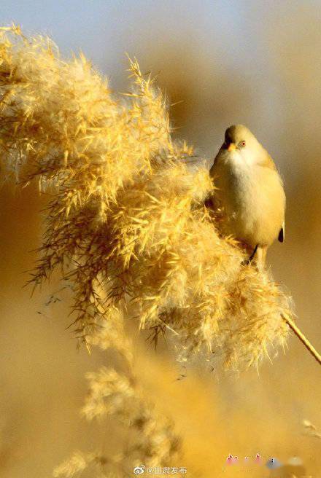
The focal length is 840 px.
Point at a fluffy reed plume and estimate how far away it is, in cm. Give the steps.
Pixel: (127, 412)
Edges: (115, 310), (130, 473)
Apparent size = sqrt((130 - 115)^2 + (473 - 310)^2) = 164 px
Physical size: about 14.0 cm
Depth = focal length * physical size / apparent size = 840 * 14.0 / 164 = 71.7 cm
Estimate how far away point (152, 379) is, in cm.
79.5
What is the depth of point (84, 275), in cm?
60.0
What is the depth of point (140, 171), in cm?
58.9
